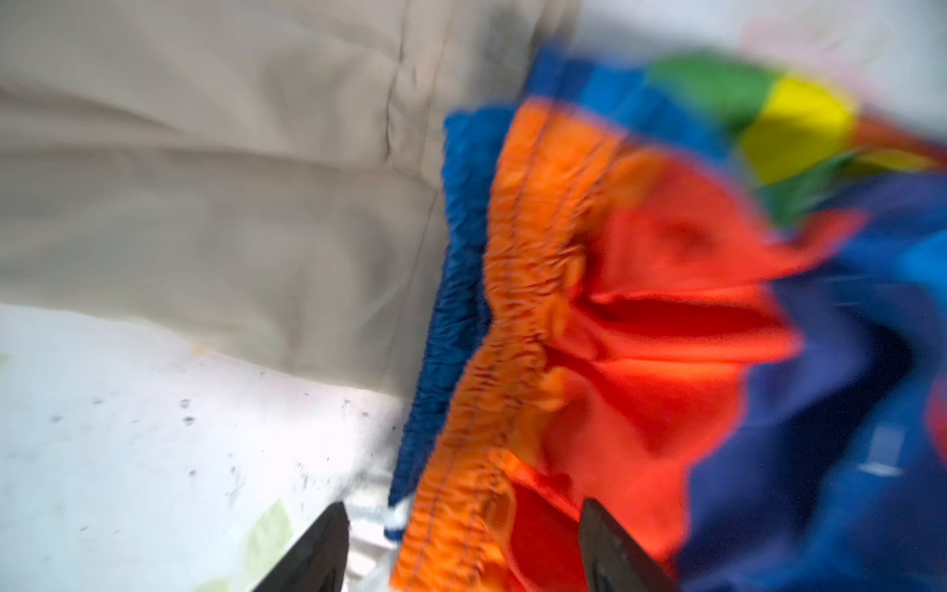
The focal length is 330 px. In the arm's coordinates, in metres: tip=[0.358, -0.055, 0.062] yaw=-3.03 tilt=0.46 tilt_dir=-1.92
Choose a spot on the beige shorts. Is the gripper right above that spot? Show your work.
Beige shorts: pixel (205, 179)
Where the gripper would land: (441, 464)
Gap right in the image: about -0.081 m
Gap up in the image: about 0.097 m
Image right, in the arm's axes = (cos(yaw), sin(yaw)) = (cos(-3.03), sin(-3.03)) = (-0.994, -0.111)
Image up, in the arm's axes = (-sin(yaw), cos(yaw)) = (0.111, -0.994)
Move = gap right * image right + gap up * image up = -0.081 * (-0.994, -0.111) + 0.097 * (0.111, -0.994) = (0.091, -0.087) m
Goal = tip + move = (0.358, -0.055) + (0.091, -0.087) = (0.449, -0.142) m
Distance to move = sqrt(0.091^2 + (-0.087)^2) = 0.126 m
Lined up (within 0.02 m)? 0.126 >= 0.02, so no
